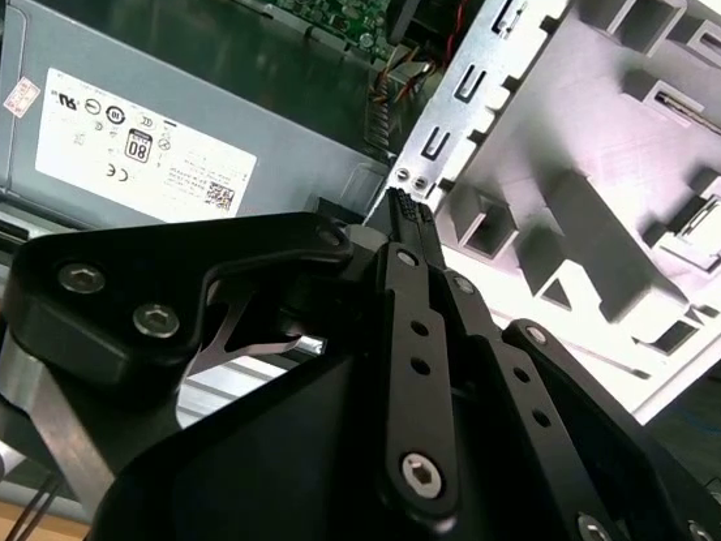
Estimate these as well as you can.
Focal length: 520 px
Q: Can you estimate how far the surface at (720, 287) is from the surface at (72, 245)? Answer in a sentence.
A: It's about 0.464 meters.
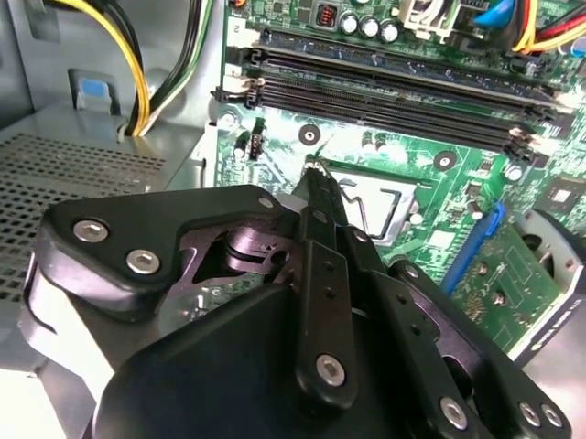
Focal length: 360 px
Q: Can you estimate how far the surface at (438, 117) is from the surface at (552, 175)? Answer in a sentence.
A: It's about 0.077 meters.
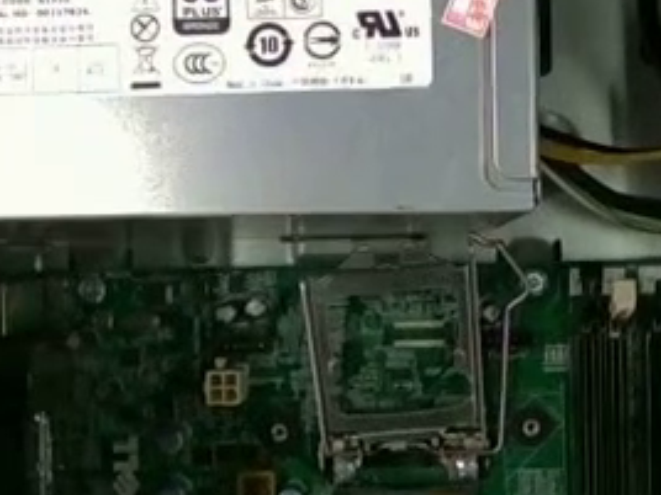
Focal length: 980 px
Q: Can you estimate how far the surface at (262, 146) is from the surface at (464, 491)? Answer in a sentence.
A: It's about 0.169 meters.
